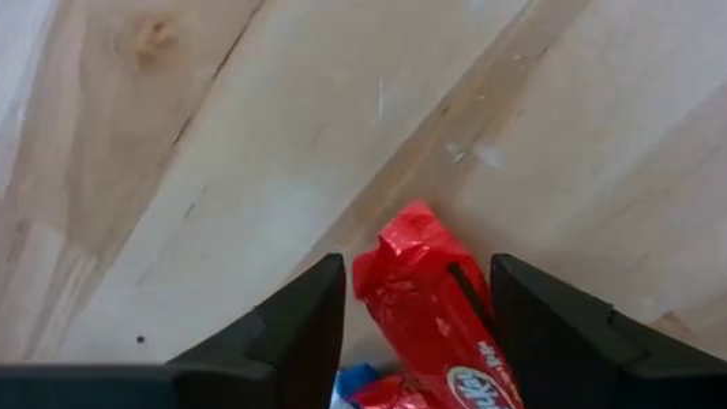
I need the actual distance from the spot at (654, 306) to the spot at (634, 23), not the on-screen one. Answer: 8.0 cm
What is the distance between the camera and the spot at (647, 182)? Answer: 10.9 cm
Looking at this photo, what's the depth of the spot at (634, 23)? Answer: 9.4 cm
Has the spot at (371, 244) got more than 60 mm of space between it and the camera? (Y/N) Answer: Y
